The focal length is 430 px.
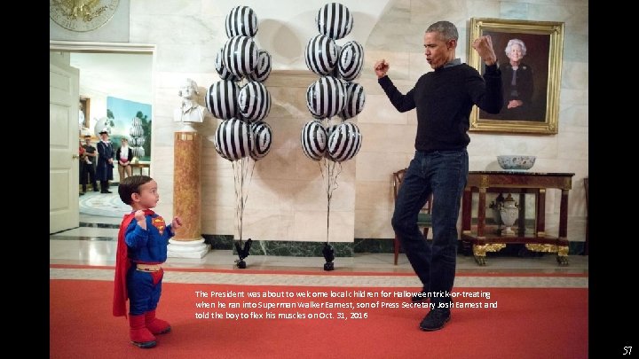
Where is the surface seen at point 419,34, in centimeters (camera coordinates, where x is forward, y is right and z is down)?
(448, 103, -150)

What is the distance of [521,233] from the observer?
14.2 feet

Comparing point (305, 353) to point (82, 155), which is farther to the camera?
point (82, 155)

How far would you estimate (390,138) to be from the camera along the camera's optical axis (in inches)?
176

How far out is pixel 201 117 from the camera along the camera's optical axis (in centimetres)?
402

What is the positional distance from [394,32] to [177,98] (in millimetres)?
2291

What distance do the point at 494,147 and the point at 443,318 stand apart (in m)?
2.92

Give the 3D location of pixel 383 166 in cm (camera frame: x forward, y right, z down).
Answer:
(448, 66, -14)

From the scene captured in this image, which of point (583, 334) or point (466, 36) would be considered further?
point (466, 36)

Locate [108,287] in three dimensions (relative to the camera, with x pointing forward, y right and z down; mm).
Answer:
(2756, -1336, 686)

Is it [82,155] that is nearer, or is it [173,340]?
[173,340]

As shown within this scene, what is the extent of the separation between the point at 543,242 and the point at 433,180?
2493 mm

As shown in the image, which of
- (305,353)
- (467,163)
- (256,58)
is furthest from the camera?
(256,58)

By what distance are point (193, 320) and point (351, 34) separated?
289 cm

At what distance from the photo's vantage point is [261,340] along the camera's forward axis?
6.31ft

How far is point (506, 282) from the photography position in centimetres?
322

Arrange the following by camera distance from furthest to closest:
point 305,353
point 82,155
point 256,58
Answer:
point 82,155, point 256,58, point 305,353

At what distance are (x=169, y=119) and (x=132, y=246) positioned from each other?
2706 millimetres

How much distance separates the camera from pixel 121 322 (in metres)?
2.12

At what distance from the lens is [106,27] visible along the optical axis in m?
4.29

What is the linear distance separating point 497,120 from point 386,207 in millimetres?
1498

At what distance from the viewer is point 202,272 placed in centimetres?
330

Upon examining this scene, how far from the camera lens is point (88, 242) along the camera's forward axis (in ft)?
14.9
